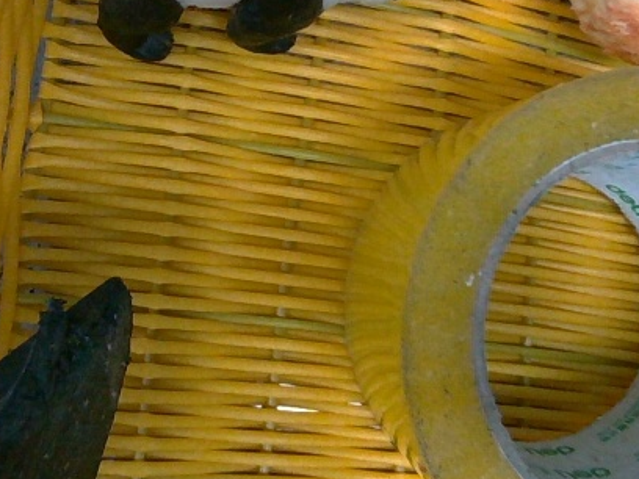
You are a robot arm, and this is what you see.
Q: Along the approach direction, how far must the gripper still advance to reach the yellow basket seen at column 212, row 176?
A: 0.062 metres or so.
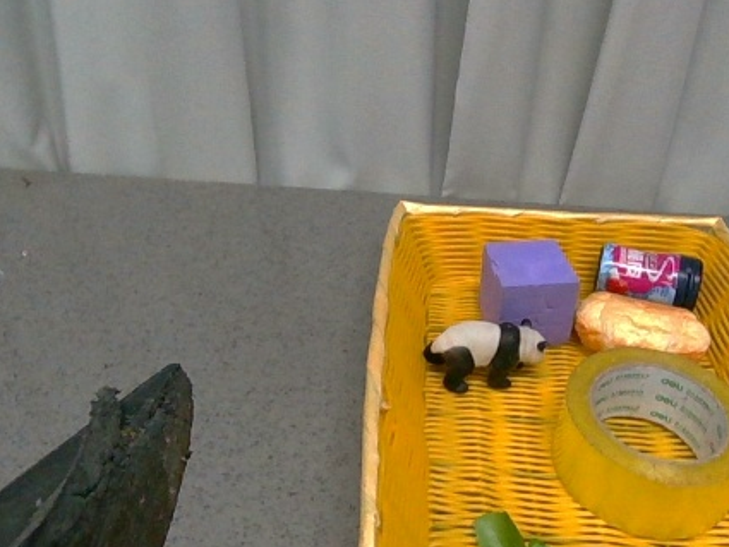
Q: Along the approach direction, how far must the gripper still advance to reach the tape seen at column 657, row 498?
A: 0.179 metres or so.
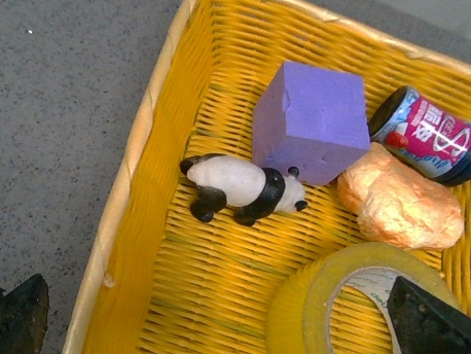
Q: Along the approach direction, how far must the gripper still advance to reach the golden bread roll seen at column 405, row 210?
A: 0.154 metres or so.
